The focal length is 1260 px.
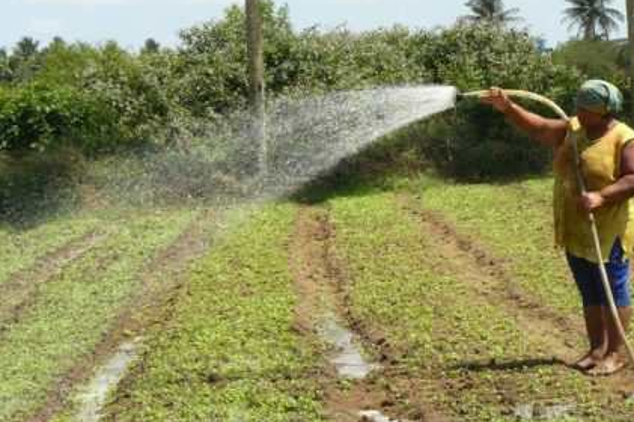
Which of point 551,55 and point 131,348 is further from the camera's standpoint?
point 551,55

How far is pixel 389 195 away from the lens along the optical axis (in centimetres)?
1830

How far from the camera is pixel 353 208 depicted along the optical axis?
16872 millimetres

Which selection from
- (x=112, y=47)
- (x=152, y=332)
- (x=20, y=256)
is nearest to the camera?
(x=152, y=332)

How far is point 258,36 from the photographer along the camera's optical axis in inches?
727

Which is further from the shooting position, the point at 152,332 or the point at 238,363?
the point at 152,332

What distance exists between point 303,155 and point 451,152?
7.74 ft

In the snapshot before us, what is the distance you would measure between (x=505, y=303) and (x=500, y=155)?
9640 millimetres

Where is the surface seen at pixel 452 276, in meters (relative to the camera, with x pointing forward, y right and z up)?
(11.41, 1.23, -0.59)

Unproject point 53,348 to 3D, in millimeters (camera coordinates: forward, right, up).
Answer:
(9346, -1928, -1010)

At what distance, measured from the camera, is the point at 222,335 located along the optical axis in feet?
30.4

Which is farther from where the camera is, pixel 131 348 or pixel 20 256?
pixel 20 256

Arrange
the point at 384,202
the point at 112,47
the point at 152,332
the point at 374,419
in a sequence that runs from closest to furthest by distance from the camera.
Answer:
the point at 374,419, the point at 152,332, the point at 384,202, the point at 112,47

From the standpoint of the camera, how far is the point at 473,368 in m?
7.84

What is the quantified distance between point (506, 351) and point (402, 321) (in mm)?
1491

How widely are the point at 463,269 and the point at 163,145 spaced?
8.11 meters

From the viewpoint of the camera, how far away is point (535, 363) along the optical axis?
777cm

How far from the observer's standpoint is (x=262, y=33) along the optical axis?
767 inches

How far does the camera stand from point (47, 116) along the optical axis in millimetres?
19563

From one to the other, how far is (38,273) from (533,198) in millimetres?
6911

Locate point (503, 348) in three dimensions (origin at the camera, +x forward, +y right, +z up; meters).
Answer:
(8.34, 1.24, -0.92)

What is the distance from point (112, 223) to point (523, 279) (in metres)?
7.14

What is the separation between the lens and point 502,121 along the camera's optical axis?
19.8 metres
